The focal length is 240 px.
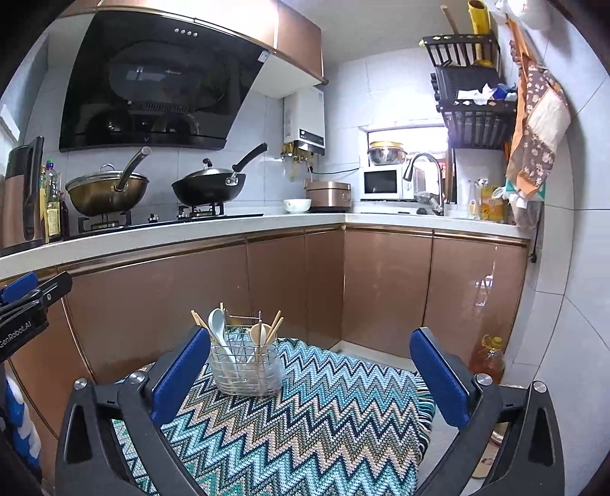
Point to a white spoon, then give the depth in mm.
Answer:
(218, 324), 430 mm

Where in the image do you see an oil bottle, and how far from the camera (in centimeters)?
(488, 358), 70.8 centimeters

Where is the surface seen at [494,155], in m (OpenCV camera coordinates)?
(1.139, -0.644, 1.017)

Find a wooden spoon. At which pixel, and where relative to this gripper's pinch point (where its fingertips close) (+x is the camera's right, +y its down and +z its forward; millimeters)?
[259, 335], offset (-97, 108, 297)

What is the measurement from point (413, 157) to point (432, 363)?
4.313 ft

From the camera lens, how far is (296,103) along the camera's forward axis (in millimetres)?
1365

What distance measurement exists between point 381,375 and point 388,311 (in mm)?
666

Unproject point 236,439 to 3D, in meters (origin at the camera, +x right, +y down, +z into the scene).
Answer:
(-0.126, 0.305, 0.299)

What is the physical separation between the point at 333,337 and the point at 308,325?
0.906 ft

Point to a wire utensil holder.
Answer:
[246,368]

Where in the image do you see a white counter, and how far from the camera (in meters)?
[191, 236], 0.555 meters

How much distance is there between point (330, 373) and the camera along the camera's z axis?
0.496 metres

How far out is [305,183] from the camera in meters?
1.738

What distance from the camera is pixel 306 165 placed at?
172.5 cm

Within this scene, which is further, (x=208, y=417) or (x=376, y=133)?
(x=376, y=133)

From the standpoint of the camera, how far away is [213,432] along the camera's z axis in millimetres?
304

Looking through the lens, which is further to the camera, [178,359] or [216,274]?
[216,274]

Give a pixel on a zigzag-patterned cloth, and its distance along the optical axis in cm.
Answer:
[324, 420], 35.4 cm

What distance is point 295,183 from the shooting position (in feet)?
5.453

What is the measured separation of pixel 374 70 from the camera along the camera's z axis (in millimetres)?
1358

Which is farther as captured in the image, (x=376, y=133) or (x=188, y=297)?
(x=376, y=133)

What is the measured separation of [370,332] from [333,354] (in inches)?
27.00

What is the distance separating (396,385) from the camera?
1.418 ft
